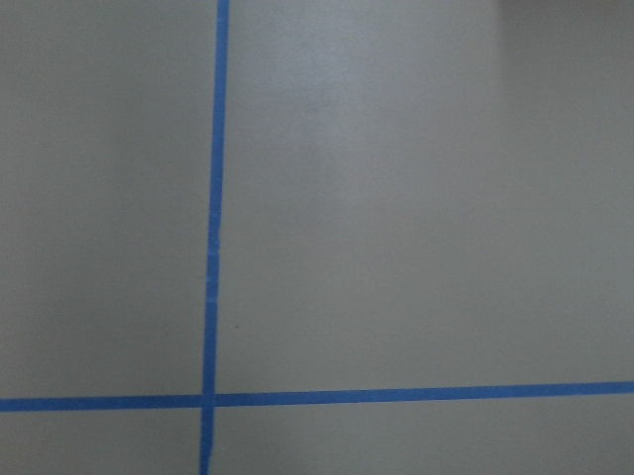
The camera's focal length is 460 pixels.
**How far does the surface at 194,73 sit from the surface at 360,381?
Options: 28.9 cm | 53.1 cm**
28.9 cm

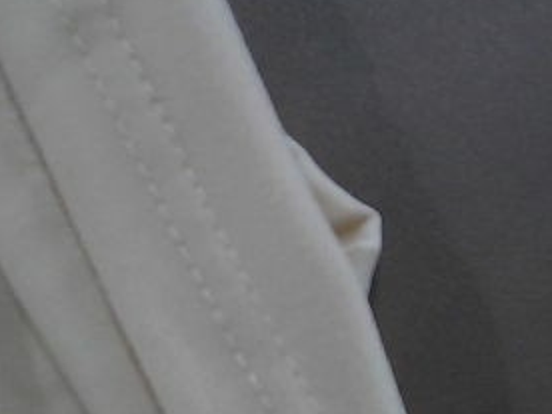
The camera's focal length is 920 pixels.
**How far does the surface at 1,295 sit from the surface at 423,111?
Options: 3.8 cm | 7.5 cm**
7.5 cm

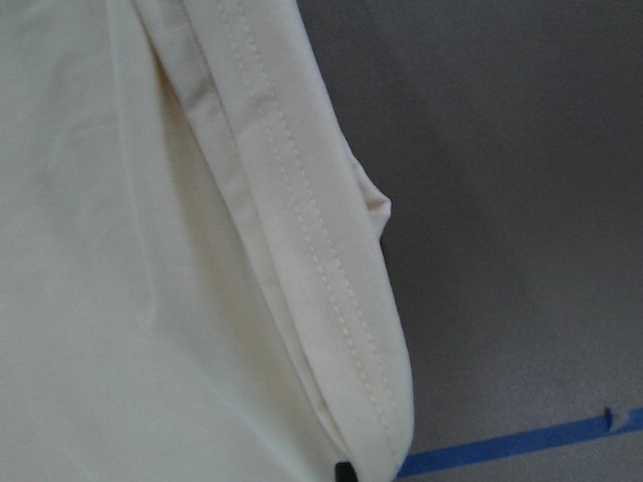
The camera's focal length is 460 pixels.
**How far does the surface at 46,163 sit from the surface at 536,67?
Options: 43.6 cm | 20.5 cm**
20.5 cm

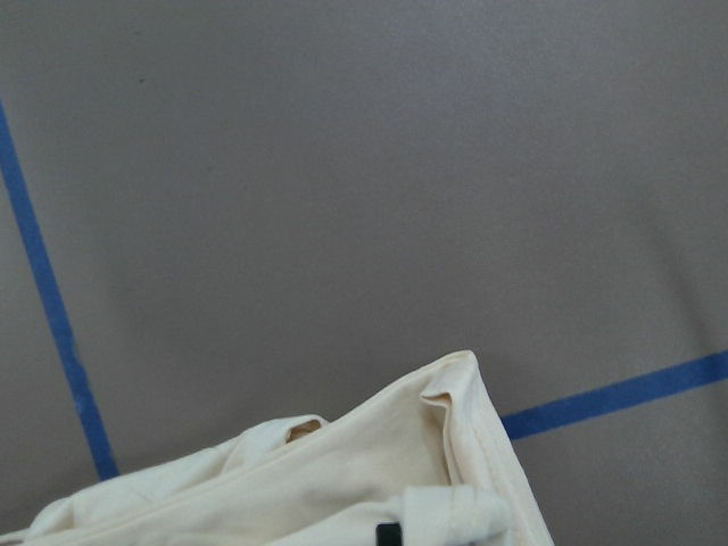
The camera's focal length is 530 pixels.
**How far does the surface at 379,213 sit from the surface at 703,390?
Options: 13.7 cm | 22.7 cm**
13.7 cm

